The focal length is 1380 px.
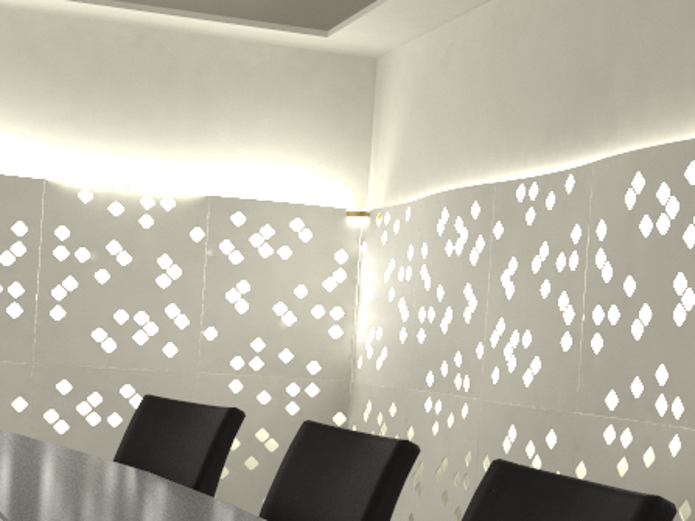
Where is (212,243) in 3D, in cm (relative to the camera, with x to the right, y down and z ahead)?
(-50, -6, 508)

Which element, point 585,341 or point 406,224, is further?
point 406,224

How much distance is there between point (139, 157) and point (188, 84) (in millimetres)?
337

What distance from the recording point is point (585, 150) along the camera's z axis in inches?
149

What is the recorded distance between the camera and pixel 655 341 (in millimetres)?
3238

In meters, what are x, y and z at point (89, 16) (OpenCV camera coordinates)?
(-0.93, -0.88, 5.07)

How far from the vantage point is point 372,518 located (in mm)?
2082

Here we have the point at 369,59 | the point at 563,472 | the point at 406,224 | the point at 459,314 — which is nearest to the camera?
the point at 563,472

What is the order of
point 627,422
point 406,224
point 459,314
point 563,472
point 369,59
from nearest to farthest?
point 627,422, point 563,472, point 459,314, point 406,224, point 369,59

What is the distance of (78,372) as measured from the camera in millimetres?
4891

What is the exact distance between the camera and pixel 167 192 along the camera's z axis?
5.05 metres

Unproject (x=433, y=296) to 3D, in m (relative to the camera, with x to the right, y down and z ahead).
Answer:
(0.28, 0.12, 4.54)

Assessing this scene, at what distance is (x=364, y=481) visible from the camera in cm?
217

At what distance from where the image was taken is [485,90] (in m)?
4.45

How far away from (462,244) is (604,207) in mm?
875

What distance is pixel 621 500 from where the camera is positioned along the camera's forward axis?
1540 millimetres

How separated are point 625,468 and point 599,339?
1.20 ft

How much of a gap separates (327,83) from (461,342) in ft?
4.93

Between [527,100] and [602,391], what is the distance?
107 centimetres

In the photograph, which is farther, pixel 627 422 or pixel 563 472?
pixel 563 472

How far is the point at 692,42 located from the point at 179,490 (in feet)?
6.07

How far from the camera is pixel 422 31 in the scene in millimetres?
4967
